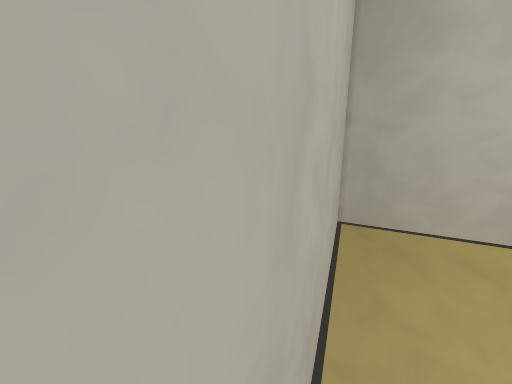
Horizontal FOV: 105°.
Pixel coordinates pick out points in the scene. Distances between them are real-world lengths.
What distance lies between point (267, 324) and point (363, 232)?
2200mm

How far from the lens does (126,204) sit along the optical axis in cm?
8.6

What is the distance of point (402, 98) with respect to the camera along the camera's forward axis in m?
1.657

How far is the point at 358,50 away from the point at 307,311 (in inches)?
78.88

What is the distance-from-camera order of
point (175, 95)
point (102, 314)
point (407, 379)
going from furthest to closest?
1. point (407, 379)
2. point (175, 95)
3. point (102, 314)

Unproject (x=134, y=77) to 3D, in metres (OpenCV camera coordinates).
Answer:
(-0.052, -0.049, 0.084)

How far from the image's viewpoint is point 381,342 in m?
1.190

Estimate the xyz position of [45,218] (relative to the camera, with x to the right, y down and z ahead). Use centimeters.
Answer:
(-6.8, 0.9, 6.3)

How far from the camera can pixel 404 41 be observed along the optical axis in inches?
59.61

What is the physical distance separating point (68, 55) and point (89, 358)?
0.371 feet

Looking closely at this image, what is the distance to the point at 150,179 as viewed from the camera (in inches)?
3.76

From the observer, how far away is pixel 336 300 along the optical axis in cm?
146.2

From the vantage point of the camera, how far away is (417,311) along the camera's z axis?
1332mm

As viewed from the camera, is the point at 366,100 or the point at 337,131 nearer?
the point at 337,131

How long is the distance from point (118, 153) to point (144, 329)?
0.290 feet

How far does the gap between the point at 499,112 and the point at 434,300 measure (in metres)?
1.473

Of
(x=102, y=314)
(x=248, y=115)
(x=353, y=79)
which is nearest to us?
(x=102, y=314)

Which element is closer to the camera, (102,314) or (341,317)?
(102,314)

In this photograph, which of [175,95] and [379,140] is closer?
[175,95]

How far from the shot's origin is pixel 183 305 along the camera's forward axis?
0.406 ft

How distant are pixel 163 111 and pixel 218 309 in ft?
0.498

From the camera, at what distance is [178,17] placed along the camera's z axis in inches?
3.99

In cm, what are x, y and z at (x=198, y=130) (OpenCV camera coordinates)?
(-3.6, -3.8, 12.2)
